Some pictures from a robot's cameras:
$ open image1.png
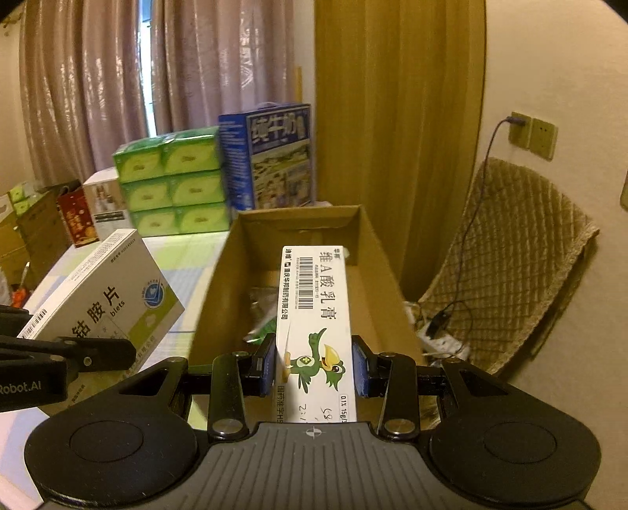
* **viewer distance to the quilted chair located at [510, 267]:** 59.1 cm
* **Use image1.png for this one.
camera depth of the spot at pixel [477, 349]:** 69.1 cm
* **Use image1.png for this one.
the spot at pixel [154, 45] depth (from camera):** 100.1 cm
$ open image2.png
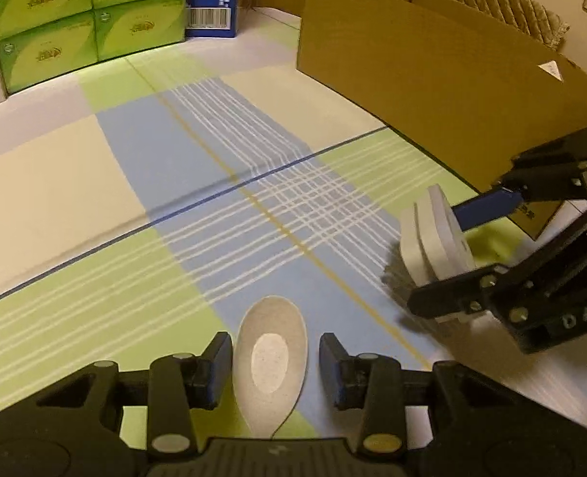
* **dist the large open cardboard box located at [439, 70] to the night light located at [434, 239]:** 19.0 cm
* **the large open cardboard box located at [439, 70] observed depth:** 26.9 cm
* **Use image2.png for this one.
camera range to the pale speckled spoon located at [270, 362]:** 15.1 cm
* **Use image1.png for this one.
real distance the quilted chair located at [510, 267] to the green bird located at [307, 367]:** 67.0 cm
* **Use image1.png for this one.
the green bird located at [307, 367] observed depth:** 12.3 cm
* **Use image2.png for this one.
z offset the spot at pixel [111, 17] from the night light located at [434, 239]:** 19.6 cm
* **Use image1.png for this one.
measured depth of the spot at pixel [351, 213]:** 48.9 cm
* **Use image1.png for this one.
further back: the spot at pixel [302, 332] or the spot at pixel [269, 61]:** the spot at pixel [269, 61]
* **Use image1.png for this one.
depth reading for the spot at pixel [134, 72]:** 107.3 cm
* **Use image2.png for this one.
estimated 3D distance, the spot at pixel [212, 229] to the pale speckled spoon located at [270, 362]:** 10.6 cm
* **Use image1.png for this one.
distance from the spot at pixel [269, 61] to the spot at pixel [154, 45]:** 62.3 cm
